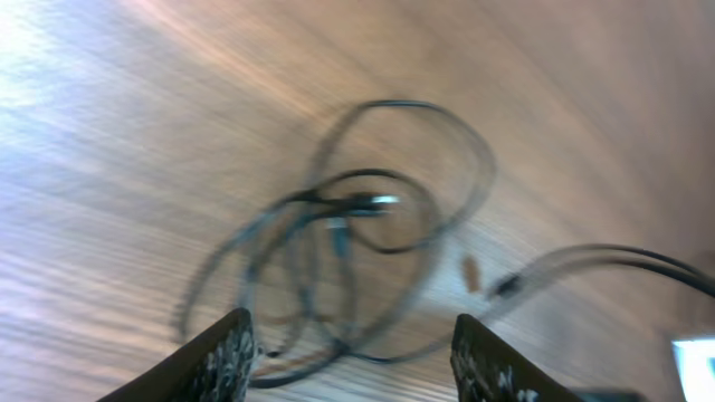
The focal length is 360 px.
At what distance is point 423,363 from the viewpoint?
278 millimetres

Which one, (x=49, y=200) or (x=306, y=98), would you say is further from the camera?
(x=306, y=98)

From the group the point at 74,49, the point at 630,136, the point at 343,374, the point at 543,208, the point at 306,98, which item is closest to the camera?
the point at 74,49

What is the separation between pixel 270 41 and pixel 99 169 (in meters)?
0.11

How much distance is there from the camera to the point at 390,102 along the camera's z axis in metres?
0.24

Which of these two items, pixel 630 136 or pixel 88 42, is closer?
pixel 88 42

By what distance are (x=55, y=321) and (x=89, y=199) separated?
2.33 inches

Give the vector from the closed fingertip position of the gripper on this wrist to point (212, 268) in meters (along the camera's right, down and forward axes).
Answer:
(-0.080, 0.003, 0.105)

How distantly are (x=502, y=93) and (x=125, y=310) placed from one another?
29.7cm

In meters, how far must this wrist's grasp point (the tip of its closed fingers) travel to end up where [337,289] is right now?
0.14

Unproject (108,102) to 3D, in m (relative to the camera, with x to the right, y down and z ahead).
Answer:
(-0.119, -0.048, 0.171)

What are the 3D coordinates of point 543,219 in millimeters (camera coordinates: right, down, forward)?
(170, 16, 332)

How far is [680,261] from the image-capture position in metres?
0.47

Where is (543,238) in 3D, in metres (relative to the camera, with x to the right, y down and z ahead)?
(0.171, 0.034, 0.334)

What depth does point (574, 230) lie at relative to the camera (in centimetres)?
35.7

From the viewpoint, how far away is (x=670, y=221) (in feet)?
1.48

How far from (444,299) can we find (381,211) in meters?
0.09

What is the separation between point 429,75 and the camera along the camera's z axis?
25.8 cm

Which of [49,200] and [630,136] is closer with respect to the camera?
[49,200]

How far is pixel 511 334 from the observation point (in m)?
0.32

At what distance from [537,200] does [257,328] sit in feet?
0.85

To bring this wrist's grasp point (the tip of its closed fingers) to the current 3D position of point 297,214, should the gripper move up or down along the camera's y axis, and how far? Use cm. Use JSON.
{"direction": "up", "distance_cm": 2.6}

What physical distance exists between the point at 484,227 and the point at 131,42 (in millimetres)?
265

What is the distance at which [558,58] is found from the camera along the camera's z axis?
1.060 feet

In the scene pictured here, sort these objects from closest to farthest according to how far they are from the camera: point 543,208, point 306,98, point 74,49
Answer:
point 74,49, point 306,98, point 543,208

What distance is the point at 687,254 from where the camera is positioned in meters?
0.48

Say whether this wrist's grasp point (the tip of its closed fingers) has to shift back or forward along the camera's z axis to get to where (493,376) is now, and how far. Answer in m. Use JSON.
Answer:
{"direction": "back", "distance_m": 0.026}
